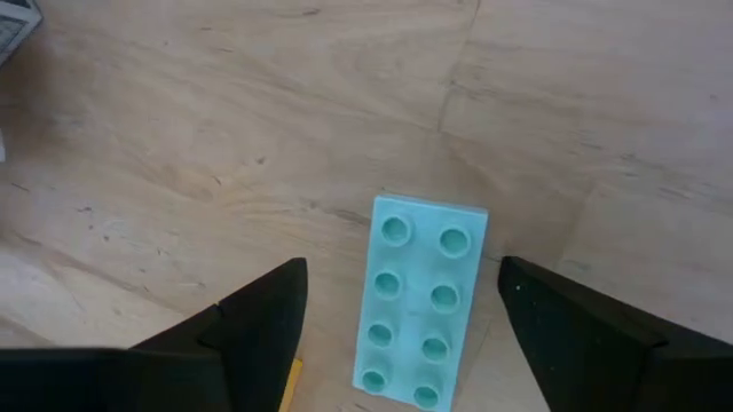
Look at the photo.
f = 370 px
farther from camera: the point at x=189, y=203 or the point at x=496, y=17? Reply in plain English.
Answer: Farther: the point at x=189, y=203
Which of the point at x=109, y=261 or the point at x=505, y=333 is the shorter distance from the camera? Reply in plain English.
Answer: Pretty sure it's the point at x=505, y=333.
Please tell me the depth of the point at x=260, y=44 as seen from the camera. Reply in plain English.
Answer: It's about 105 mm away.
